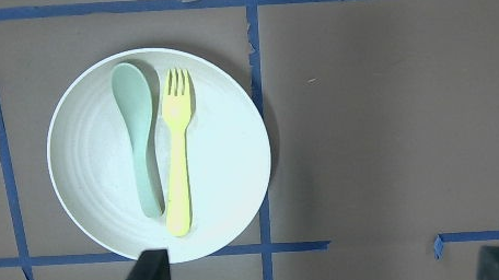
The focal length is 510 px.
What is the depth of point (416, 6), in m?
0.45
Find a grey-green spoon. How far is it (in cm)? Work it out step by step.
Position in the image: (129, 84)
Endpoints: (125, 63), (161, 213)
Size in the image = √((161 - 125)² + (213 - 63)²) = 154 px
Actual size ≈ 14.2 cm
Distance = focal length · actual size / size in the image = 510 · 14.2 / 154 = 47.0 cm
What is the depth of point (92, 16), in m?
0.45
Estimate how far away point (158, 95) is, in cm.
46.6
